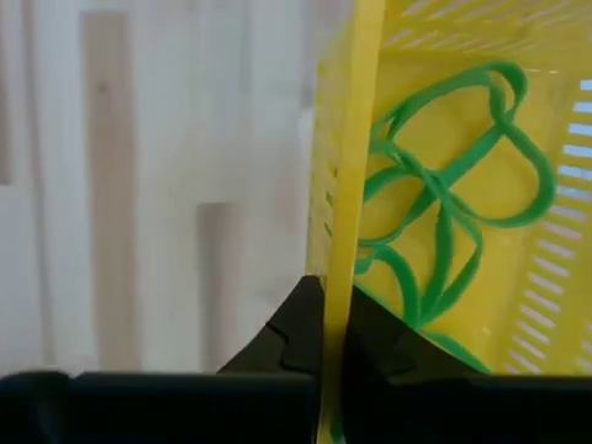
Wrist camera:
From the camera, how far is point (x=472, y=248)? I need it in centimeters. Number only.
22.7
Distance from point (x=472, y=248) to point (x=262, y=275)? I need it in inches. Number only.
7.4
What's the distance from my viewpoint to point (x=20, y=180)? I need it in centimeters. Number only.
32.2
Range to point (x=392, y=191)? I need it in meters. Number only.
0.206
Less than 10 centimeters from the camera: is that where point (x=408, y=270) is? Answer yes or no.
no
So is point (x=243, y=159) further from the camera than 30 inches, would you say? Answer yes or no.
no
